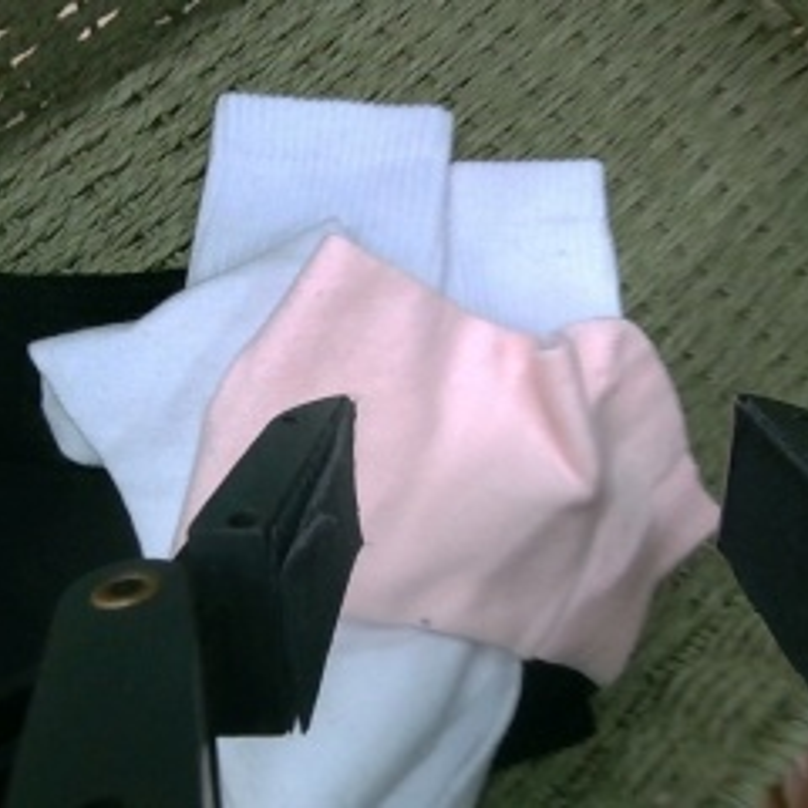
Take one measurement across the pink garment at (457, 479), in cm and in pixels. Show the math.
True size ~ 7.5 cm
Edge pixels: (414, 625), (503, 328)
Size in pixels = sqrt((503 - 414)**2 + (625 - 328)**2) = 310 px
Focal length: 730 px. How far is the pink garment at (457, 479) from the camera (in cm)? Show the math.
Distance = focal length * true size / size in pixels = 730 * 7.5 / 310 = 17.7 cm
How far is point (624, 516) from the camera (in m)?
0.194
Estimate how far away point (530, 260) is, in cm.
21.8
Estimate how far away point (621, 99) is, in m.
0.242
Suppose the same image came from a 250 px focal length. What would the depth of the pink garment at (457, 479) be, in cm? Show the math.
Distance = focal length * true size / size in pixels = 250 * 7.5 / 310 = 6.0 cm
